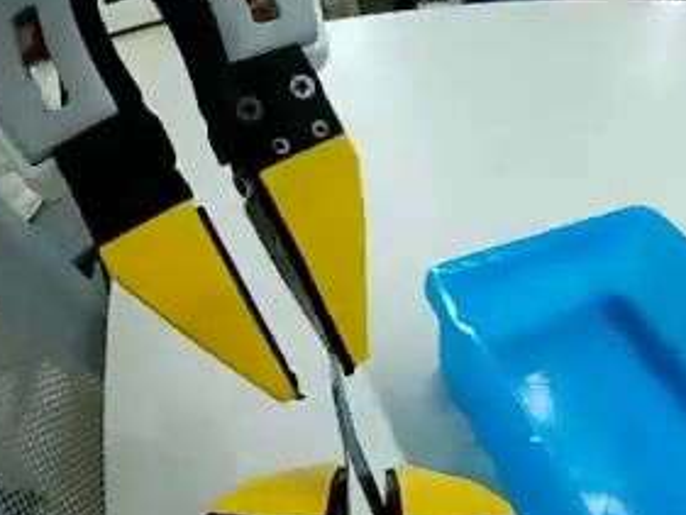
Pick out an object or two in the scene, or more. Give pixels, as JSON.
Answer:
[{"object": "tweezers", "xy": [352, 450]}]

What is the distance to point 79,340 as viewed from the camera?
25.2cm

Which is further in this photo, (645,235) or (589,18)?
(589,18)

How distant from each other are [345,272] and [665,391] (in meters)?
0.176

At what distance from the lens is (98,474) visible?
0.209 meters

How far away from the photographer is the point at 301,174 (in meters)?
0.097

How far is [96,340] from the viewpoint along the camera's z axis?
0.862 feet

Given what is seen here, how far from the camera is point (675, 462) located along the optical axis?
0.542 feet

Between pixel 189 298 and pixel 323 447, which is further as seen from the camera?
pixel 323 447

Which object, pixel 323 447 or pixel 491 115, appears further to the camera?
pixel 491 115

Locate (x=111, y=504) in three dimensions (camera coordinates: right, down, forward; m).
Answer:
(-0.095, 0.103, 0.180)

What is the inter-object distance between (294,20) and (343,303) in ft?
0.192

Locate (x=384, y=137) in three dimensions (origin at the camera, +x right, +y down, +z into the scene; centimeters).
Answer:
(3.2, -9.2, 39.1)

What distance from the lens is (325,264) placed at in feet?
0.330

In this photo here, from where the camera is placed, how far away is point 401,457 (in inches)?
7.57

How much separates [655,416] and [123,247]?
0.684 ft

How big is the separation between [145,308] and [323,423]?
12.3 centimetres

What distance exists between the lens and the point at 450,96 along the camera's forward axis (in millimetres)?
442
